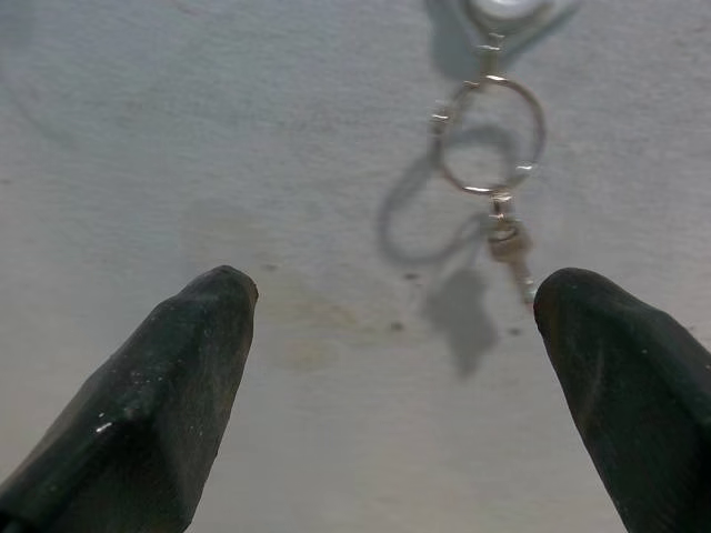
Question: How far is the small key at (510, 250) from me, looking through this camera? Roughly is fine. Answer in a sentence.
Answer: The small key at (510, 250) lies at roughly 0.19 metres from the camera.

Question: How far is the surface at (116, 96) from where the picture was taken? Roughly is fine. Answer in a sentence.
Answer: The surface at (116, 96) lies at roughly 0.21 metres from the camera.

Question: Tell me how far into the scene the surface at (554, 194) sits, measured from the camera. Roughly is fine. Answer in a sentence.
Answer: The distance from the camera to the surface at (554, 194) is 0.18 metres.

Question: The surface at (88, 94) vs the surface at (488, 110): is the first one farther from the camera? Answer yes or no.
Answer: yes

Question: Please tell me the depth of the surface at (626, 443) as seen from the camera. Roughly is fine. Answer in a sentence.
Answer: Seen from the camera, the surface at (626, 443) lies at a depth of 0.07 metres.

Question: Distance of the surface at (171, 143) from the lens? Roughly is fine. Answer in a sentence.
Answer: In this image, the depth of the surface at (171, 143) is roughly 0.21 metres.

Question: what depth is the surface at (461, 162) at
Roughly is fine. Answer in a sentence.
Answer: The estimated depth of the surface at (461, 162) from the camera is 0.18 metres.

